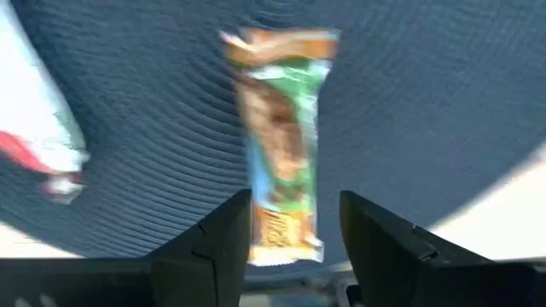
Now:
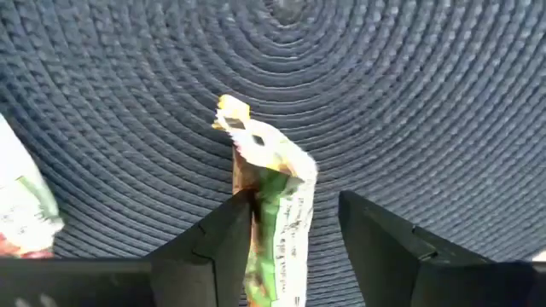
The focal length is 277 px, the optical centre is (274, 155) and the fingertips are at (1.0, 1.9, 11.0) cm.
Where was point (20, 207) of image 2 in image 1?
[53, 137]
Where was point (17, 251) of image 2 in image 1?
[48, 170]
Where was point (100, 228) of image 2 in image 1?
[122, 163]
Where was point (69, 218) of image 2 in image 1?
[96, 153]
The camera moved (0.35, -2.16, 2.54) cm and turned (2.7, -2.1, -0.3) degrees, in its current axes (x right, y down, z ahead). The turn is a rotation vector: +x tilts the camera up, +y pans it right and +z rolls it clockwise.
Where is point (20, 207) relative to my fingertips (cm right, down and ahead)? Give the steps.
In image 1: (53, 137)
Lens distortion: small
Without the rotation = (53, 137) rotated by (-2.7, 2.1, 0.3) degrees = (70, 149)
Parallax in y = 149 - 207 = -58 px
Pixels from centre = 149 - 155 = -6 px
Depth = (focal length · move down - pixels from centre · move ahead) / parallax = (277 · (-2.16) - (-6) · 2.54) / (-58) = (-598.32 - (-15.24)) / (-58) = -583.08 / (-58) = 10.1 cm
Right of the camera = (x - centre x) · depth / focal length = (20 - 274) · 10.1 / 277 = -9.3 cm
Down from the camera = (y - centre y) · depth / focal length = (207 - 155) · 10.1 / 277 = 1.9 cm
Offset = (right, down, depth) - fingertips = (-9.3, 1.9, 10.1) - (1.0, 1.9, 11.0) = (-10.3, 0.0, -0.9) cm
If I closed now, would that point be between the fingertips? no
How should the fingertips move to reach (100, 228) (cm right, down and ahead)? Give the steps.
In image 1: (122, 163)
Lens distortion: small
Without the rotation = (122, 163) rotated by (-2.7, 2.1, 0.3) degrees = (135, 175)
Parallax in y = 175 - 228 = -53 px
Pixels from centre = 175 - 155 = 20 px
Depth = (focal length · move down - pixels from centre · move ahead) / parallax = (277 · (-2.16) - 20 · 2.54) / (-53) = (-598.32 - 50.8) / (-53) = -649.12 / (-53) = 12.2 cm
Right of the camera = (x - centre x) · depth / focal length = (100 - 274) · 12.2 / 277 = -7.7 cm
Down from the camera = (y - centre y) · depth / focal length = (228 - 155) · 12.2 / 277 = 3.2 cm
Offset = (right, down, depth) - fingertips = (-7.7, 3.2, 12.2) - (1.0, 1.9, 11.0) = (-8.7, 1.3, 1.2) cm
If I closed now, would that point be between the fingertips? no
